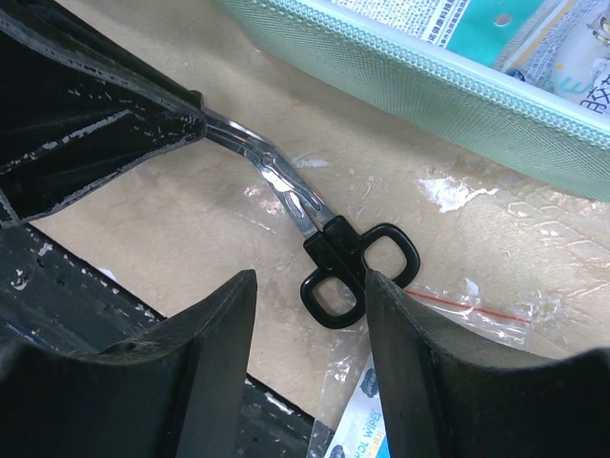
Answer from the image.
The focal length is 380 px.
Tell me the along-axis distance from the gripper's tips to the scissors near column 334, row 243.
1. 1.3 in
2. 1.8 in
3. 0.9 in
1.
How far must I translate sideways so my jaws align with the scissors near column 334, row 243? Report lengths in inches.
right 0.5 in
